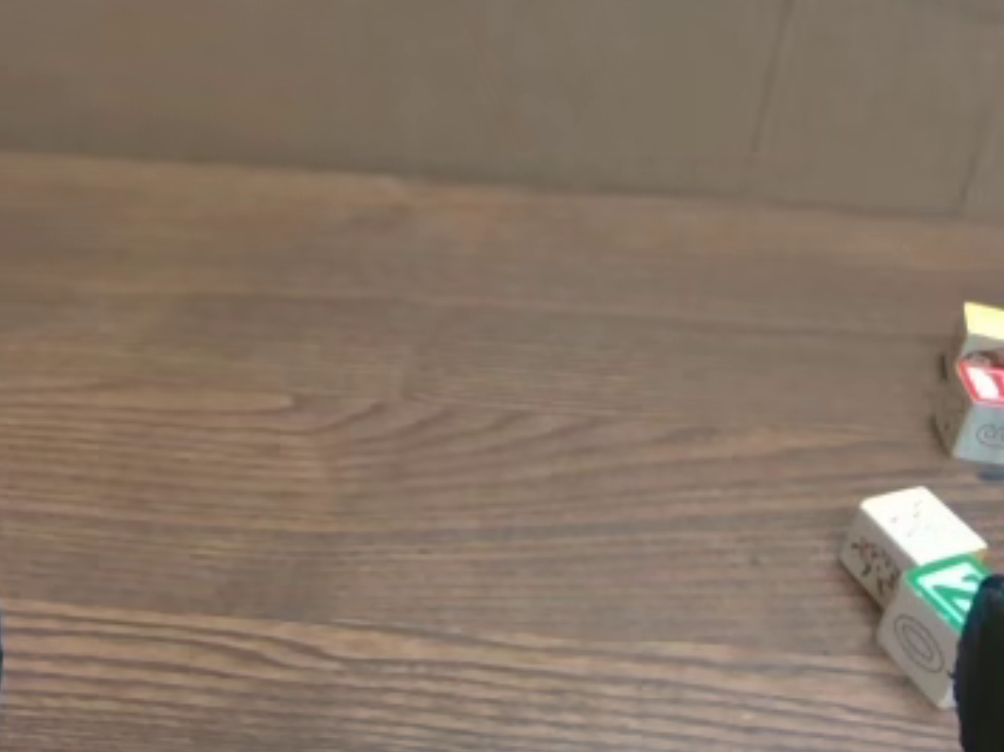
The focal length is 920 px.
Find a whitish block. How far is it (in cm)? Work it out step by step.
Position in the image: (909, 530)
Edge pixels: (846, 565), (954, 516)
Size in pixels = √((954 − 846)² + (565 − 516)²) = 119 px
Physical size ≈ 4.0 cm
Distance from the camera = focal length × physical size / size in pixels = 920 × 4.0 / 119 = 30.9 cm
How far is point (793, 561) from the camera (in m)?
0.335
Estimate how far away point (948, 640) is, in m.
0.089
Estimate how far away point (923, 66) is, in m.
0.568
